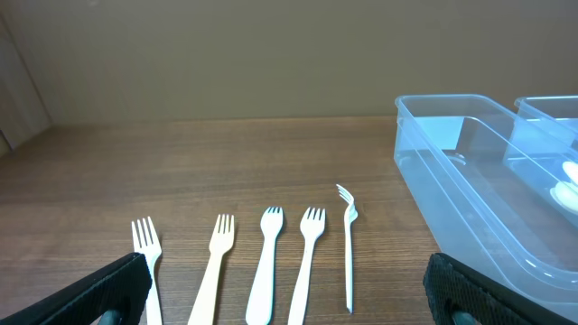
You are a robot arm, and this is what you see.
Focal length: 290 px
For someone opposite the camera, to bring the thin white utensil near <259, 307> closer to the white fork near <145, 236>, should I say move it to your right or left?
=> right
Which image direction, right or left, takes a centred tool toward the white fork near <145, 236>?
=> left
